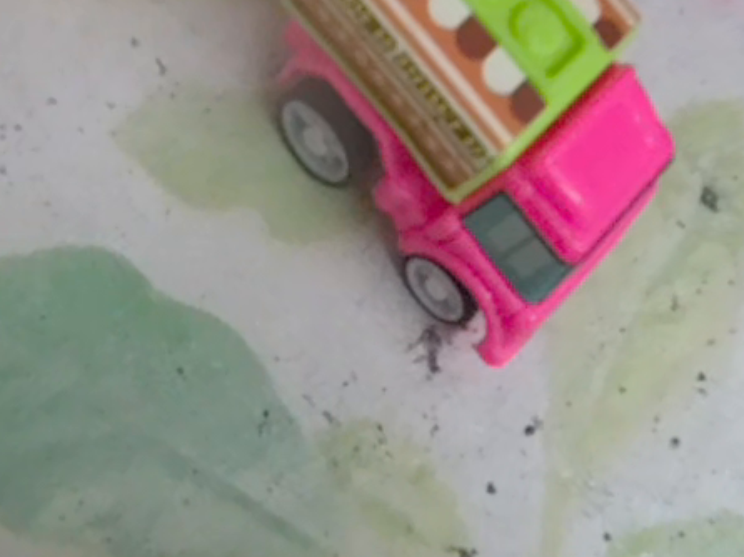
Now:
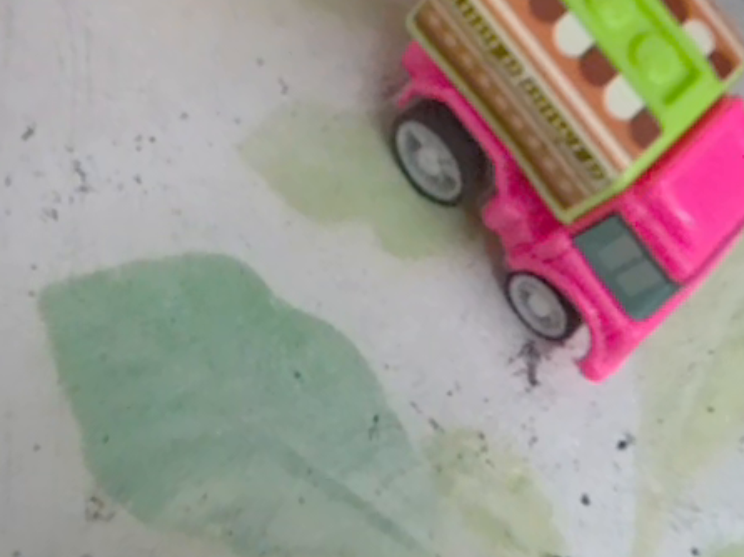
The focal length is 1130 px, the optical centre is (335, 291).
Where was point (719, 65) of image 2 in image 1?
[606, 33]
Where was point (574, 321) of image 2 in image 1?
[471, 304]
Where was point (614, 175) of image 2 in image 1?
[496, 153]
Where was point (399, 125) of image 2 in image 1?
[284, 105]
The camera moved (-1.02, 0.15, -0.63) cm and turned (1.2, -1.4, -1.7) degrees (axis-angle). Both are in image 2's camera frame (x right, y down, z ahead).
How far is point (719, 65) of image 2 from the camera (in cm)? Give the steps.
Match in image 1: (606, 33)
Lens distortion: small, but non-square pixels can throw off triangulation
Depth by eye ≈ 12.4 cm
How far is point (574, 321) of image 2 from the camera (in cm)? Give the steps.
Match in image 1: (471, 304)
Lens distortion: small
Without the rotation = (471, 304) rotated by (-1.2, 1.4, 1.7) degrees = (498, 332)
Disparity in x = 498 - 574 = -76 px
Pixels from centre = 498 - 335 = 163 px
Depth = (focal length * move right - pixels from centre * move ahead) / disparity = (1130 * (-1.02) - 163 * (-0.63)) / (-76) = (-1152.6 - (-102.69)) / (-76) = -1049.91 / (-76) = 13.8 cm
